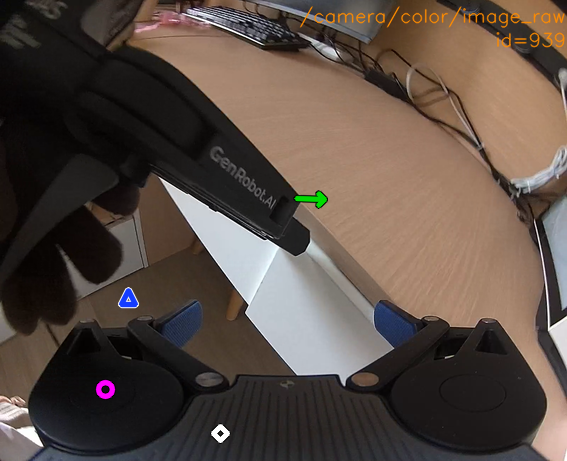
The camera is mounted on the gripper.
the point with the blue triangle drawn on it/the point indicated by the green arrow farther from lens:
The point with the blue triangle drawn on it
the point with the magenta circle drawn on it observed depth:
4.6 cm
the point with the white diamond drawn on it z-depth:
4.1 cm
